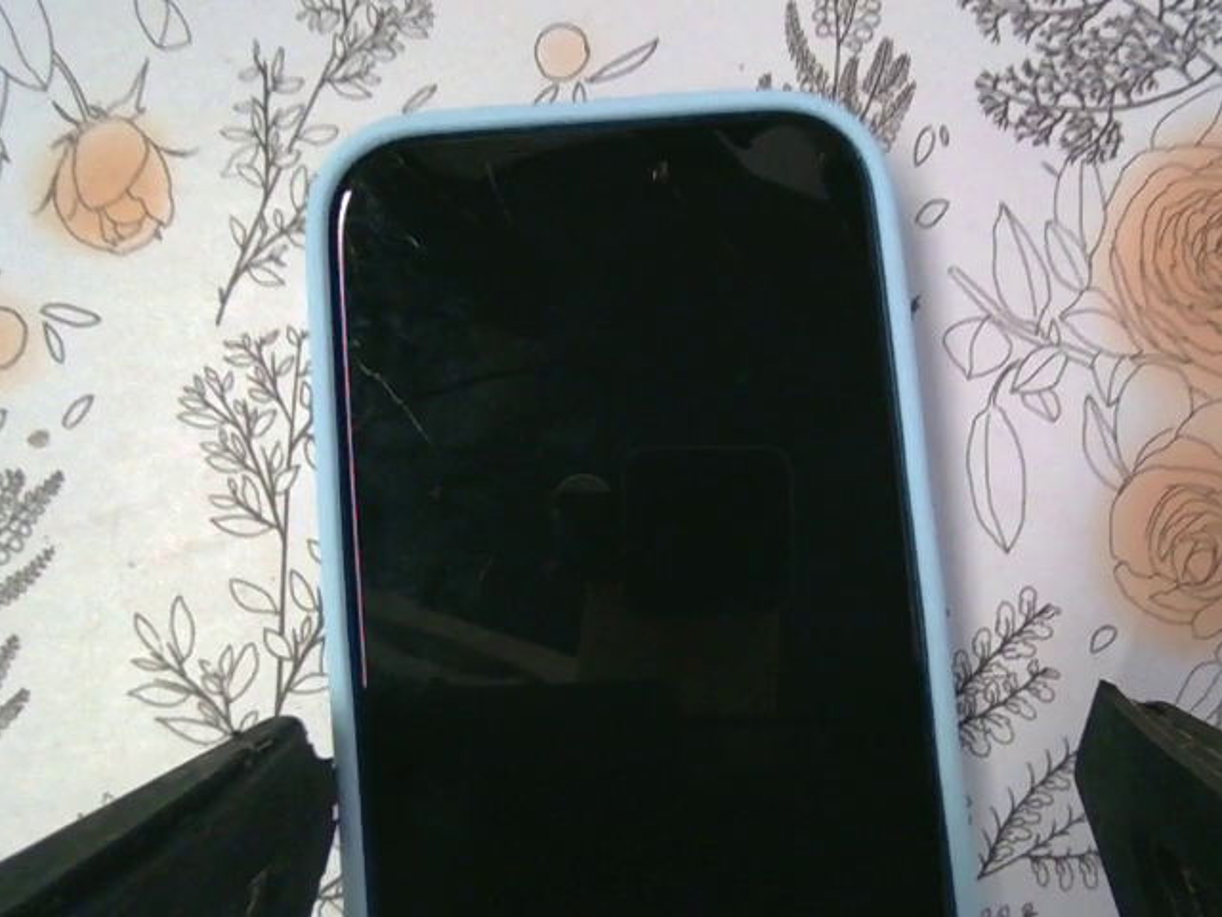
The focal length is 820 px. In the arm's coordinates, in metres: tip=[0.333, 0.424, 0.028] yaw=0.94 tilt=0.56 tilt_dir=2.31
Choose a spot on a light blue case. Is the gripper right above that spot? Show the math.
Light blue case: at (705, 104)
Spot straight below the gripper: (713, 736)
Gap right in the picture: about -0.001 m
Gap up in the picture: about 0.084 m
Picture right, in the arm's axes = (cos(yaw), sin(yaw)) = (cos(0.94), sin(0.94)) = (0.590, 0.808)
Picture up, in the arm's axes = (-sin(yaw), cos(yaw)) = (-0.808, 0.590)
Move = gap right * picture right + gap up * picture up = -0.001 * (0.590, 0.808) + 0.084 * (-0.808, 0.590) = (-0.068, 0.049) m
Target = tip + move = (0.333, 0.424) + (-0.068, 0.049) = (0.265, 0.473) m
Length of the move = sqrt((-0.068)^2 + 0.049^2) = 0.084 m
Lined up (within 0.02 m)? 0.084 >= 0.02, so no
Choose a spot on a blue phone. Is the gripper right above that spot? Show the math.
Blue phone: at (638, 644)
Spot straight below the gripper: (713, 736)
Gap right in the picture: about -0.010 m
Gap up in the picture: about 0.012 m
Picture right, in the arm's axes = (cos(yaw), sin(yaw)) = (cos(0.94), sin(0.94)) = (0.590, 0.808)
Picture up, in the arm's axes = (-sin(yaw), cos(yaw)) = (-0.808, 0.590)
Move = gap right * picture right + gap up * picture up = -0.010 * (0.590, 0.808) + 0.012 * (-0.808, 0.590) = (-0.016, -0.001) m
Target = tip + move = (0.333, 0.424) + (-0.016, -0.001) = (0.317, 0.423) m
Length of the move = sqrt((-0.016)^2 + (-0.001)^2) = 0.016 m
Lined up (within 0.02 m)? 0.016 < 0.02, so yes
